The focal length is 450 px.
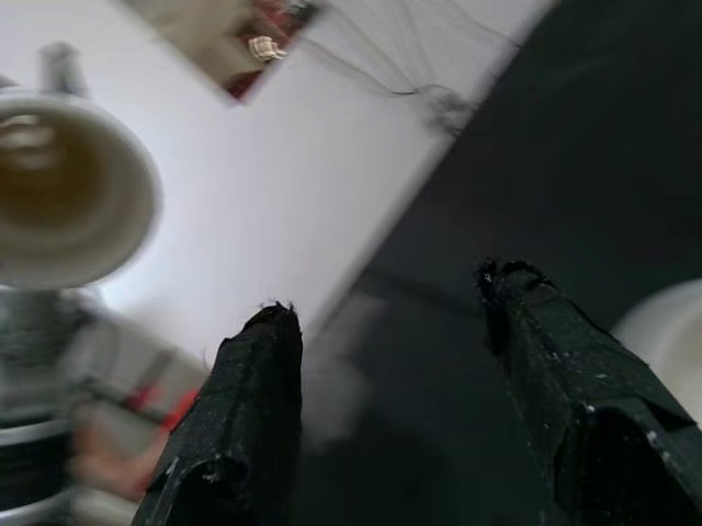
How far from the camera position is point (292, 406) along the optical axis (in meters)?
0.084

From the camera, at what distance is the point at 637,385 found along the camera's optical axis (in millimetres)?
62

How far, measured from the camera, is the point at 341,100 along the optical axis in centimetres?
84.6

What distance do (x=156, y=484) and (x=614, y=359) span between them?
6.8 cm

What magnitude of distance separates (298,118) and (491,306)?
808 mm

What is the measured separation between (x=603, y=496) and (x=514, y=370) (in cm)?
2.5

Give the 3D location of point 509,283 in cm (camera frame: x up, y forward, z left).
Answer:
(-0.5, 8.8, -3.2)

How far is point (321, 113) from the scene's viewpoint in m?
0.844

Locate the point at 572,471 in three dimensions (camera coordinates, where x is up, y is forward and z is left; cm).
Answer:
(-3.1, 6.5, -3.2)

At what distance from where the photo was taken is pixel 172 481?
0.060 meters

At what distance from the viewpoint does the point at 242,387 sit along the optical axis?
0.234 ft

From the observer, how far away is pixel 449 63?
0.823 metres

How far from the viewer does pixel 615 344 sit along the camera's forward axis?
69 millimetres

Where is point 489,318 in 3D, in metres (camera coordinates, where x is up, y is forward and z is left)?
(-0.012, 0.092, -0.029)

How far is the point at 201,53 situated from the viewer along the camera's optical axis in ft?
2.721

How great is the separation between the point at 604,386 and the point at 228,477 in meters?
0.053
